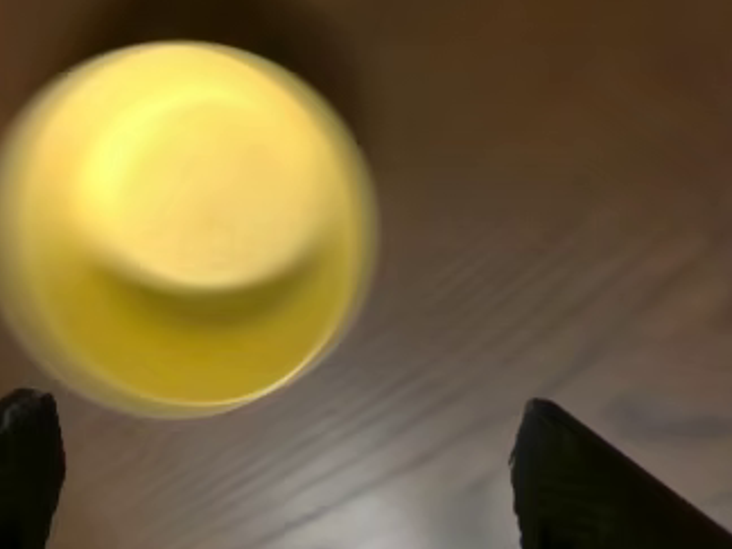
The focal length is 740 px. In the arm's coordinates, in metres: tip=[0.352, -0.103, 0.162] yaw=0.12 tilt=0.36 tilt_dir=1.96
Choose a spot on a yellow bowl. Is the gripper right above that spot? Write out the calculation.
Yellow bowl: at (181, 199)
Where the gripper would land: (328, 240)
Error right in the picture ≈ -0.056 m
Error up in the picture ≈ 0.014 m
Picture right, in the arm's axes = (cos(yaw), sin(yaw)) = (cos(0.12), sin(0.12)) = (0.993, 0.120)
Picture up, in the arm's axes = (-sin(yaw), cos(yaw)) = (-0.120, 0.993)
Move = error right * picture right + error up * picture up = -0.056 * (0.993, 0.120) + 0.014 * (-0.120, 0.993) = (-0.057, 0.007) m
Goal = tip + move = (0.352, -0.103) + (-0.057, 0.007) = (0.295, -0.096) m
Length of the move = sqrt((-0.057)^2 + 0.007^2) = 0.057 m
Lined up (within 0.02 m)? 0.057 >= 0.02, so no
